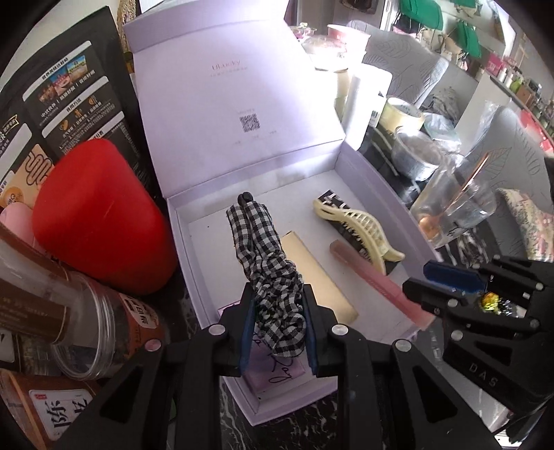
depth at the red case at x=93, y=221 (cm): 10.0
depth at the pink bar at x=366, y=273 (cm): 18.9
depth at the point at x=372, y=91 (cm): 21.7
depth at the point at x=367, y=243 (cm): 20.3
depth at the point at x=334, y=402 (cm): 15.9
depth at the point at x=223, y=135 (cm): 20.1
